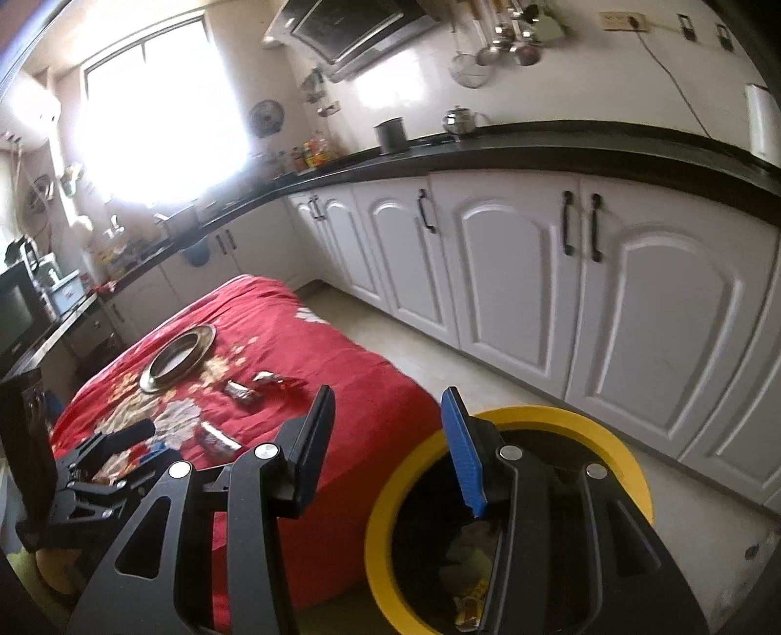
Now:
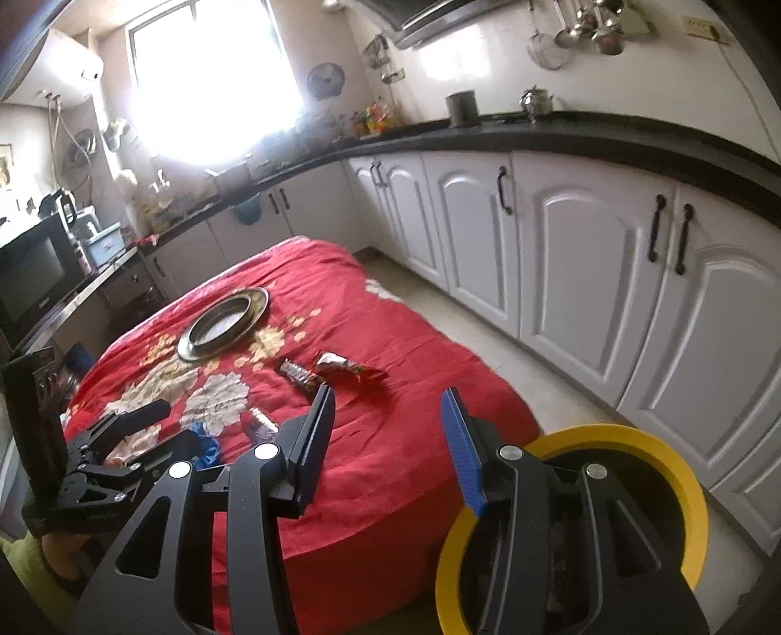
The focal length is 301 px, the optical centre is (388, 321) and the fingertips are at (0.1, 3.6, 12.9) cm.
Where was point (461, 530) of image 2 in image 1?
[383, 508]
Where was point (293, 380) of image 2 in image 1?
[235, 397]
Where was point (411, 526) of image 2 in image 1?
[334, 506]
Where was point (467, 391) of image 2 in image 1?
[375, 388]
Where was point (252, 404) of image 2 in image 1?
[203, 421]
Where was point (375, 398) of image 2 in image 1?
[298, 403]
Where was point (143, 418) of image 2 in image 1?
[127, 435]
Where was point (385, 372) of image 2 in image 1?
[305, 380]
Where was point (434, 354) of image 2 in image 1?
[347, 362]
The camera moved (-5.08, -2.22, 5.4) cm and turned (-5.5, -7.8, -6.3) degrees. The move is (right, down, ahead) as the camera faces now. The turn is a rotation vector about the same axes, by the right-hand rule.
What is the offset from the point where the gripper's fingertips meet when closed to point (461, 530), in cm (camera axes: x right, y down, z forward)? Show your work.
In image 1: (383, 508)
Lens distortion: too large to triangulate
Depth ≈ 20.2 cm
Right of the camera ≈ 6.1 cm
Down from the camera ≈ 17.6 cm
From the fingertips = (right, down, depth) - fingertips = (6.1, 17.6, 20.2) - (0.1, 3.6, 12.9) = (6.0, 14.0, 7.3) cm
Would the fingertips close on that exact spot? no
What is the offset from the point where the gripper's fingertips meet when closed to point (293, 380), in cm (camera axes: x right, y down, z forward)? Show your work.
In image 1: (235, 397)
Lens distortion: too large to triangulate
Depth ≈ 32.8 cm
Right of the camera ≈ -10.9 cm
Down from the camera ≈ 6.8 cm
From the fingertips = (right, down, depth) - fingertips = (-10.9, 6.8, 32.8) - (0.1, 3.6, 12.9) = (-11.0, 3.2, 19.9) cm
Would the fingertips close on that exact spot? no
